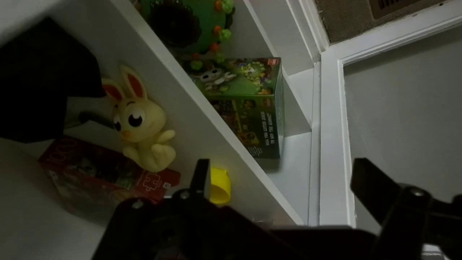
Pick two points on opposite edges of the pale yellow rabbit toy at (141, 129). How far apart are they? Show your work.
Actual span ≈ 11.0 cm
Edge pixels: (118, 84), (163, 169)
Apparent span = sqrt((163 - 118)^2 + (169 - 84)^2) = 96 px
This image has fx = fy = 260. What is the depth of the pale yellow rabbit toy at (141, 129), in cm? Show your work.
Depth = focal length * actual span / apparent span = 260 * 11.0 / 96 = 29.8 cm
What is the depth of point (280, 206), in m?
0.429
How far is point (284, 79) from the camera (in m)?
0.576
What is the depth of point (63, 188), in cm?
42.9
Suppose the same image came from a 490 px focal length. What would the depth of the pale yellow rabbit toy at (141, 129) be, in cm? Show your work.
Depth = focal length * actual span / apparent span = 490 * 11.0 / 96 = 56.1 cm
